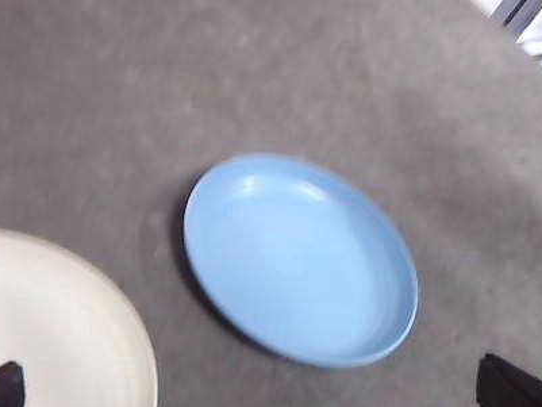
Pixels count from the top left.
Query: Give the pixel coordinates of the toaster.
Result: Not visible
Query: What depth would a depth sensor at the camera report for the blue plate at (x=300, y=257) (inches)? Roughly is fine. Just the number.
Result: 20
